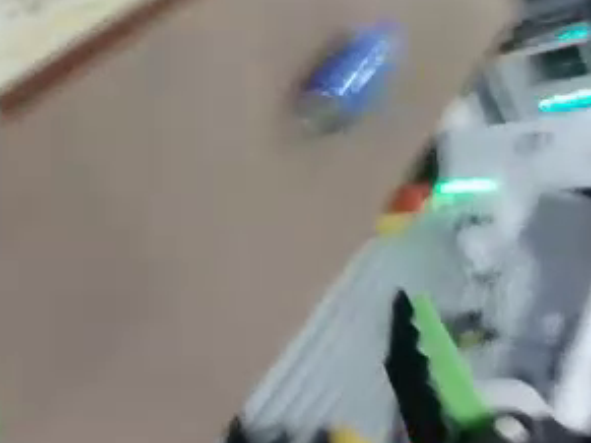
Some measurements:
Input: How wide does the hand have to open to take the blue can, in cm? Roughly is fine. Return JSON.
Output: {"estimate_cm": 7}
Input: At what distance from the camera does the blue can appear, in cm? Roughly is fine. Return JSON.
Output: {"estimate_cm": 68}
